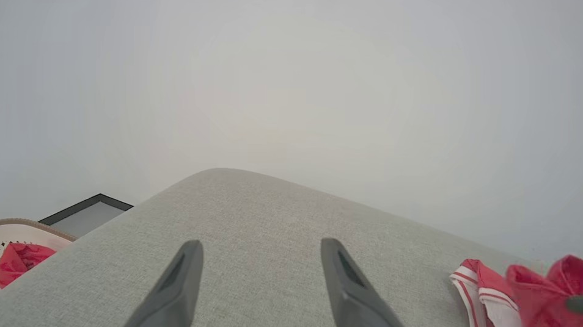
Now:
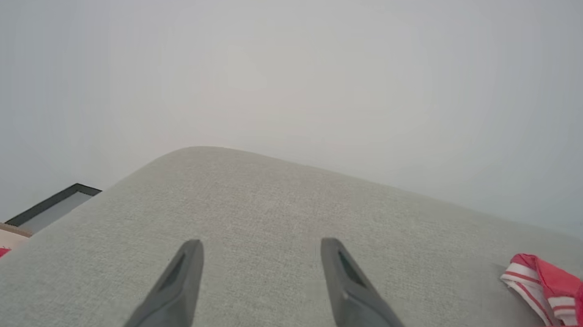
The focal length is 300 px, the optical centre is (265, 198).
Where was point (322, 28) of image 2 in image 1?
[339, 74]
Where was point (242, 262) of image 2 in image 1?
[273, 261]
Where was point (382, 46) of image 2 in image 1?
[391, 93]
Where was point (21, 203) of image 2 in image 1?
[48, 207]
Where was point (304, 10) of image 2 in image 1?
[324, 58]
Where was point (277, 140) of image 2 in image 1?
[292, 166]
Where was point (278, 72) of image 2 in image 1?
[298, 108]
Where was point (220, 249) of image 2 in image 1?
[254, 250]
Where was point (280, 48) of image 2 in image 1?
[302, 88]
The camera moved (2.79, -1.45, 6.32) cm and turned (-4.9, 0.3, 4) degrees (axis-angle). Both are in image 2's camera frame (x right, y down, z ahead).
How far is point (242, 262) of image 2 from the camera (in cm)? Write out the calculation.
In image 1: (273, 261)
Lens distortion: small
Corrected for the turn = (273, 261) rotated by (4.9, -0.3, -4) degrees = (275, 234)
Disparity in x = 275 - 242 = 33 px
Pixels from centre = 275 - 265 = 10 px
Depth = (focal length · move right - pixels from centre · move ahead) / disparity = (300 · 2.79 - 10 · 6.32) / 33 = (837 - 63.2) / 33 = 773.8 / 33 = 23.4 cm
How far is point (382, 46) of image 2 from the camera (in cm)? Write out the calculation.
In image 1: (391, 93)
Lens distortion: small
Corrected for the turn = (391, 93) rotated by (4.9, -0.3, -4) degrees = (385, 55)
Disparity in y = 55 - 46 = 9 px, too small to triangulate
Depth by eye ≈ 49.8 cm
